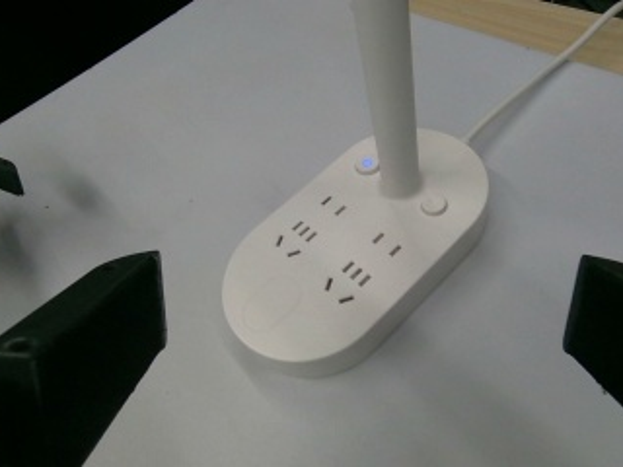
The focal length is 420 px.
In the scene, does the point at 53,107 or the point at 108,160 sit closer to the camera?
the point at 108,160

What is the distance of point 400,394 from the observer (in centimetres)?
21.8

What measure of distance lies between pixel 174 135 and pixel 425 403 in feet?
1.023

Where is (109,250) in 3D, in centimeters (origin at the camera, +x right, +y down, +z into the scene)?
(-15.7, 1.3, 33.1)

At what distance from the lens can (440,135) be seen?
27.0 cm

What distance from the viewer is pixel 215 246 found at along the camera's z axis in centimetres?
30.6

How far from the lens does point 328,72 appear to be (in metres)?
0.383

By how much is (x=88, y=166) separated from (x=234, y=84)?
0.158 metres

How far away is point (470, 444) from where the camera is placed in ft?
0.648

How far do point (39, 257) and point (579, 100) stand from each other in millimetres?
431

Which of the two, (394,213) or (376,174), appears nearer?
(394,213)

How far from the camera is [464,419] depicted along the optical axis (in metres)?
0.204

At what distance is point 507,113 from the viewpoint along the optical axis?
0.994 feet

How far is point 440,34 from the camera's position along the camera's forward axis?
0.373 metres

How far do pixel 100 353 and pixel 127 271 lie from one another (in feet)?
0.054

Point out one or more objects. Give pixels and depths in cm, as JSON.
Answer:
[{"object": "lit blue button", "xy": [366, 164], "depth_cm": 26.7}]

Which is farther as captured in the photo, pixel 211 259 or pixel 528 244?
pixel 211 259

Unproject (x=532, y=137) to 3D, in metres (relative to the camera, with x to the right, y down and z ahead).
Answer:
(0.152, -0.066, 0.287)
